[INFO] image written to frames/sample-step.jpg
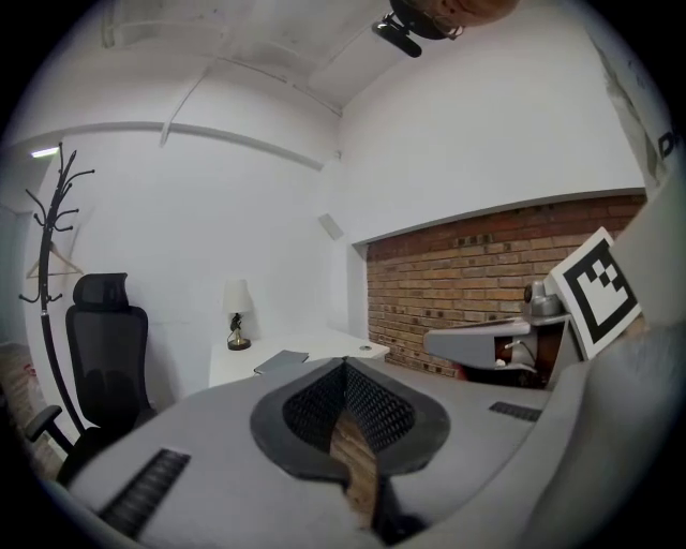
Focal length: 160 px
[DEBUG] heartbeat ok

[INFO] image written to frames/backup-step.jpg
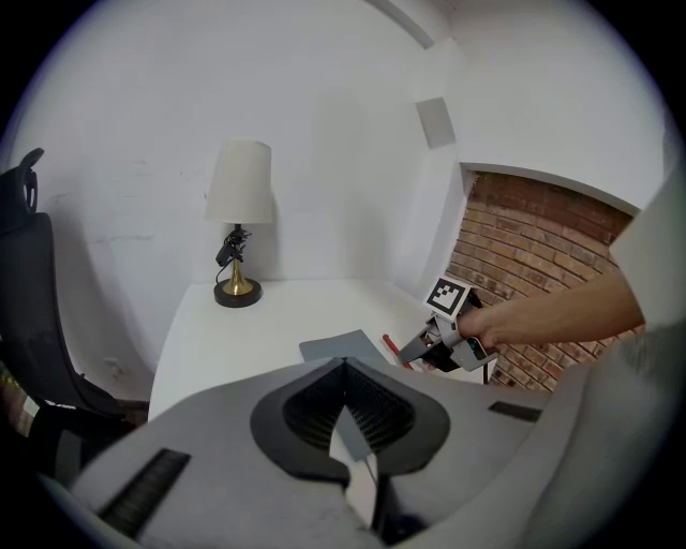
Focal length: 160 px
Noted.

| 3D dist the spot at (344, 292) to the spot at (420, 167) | 727 millimeters |
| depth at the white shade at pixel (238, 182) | 264 millimeters |
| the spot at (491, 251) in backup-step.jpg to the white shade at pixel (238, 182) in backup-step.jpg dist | 1020 millimeters |
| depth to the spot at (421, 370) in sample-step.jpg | 952 millimeters |
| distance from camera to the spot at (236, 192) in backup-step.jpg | 268 millimeters |
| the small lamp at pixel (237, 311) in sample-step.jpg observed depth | 760 millimeters |
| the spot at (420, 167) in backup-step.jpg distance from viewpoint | 690 millimeters |
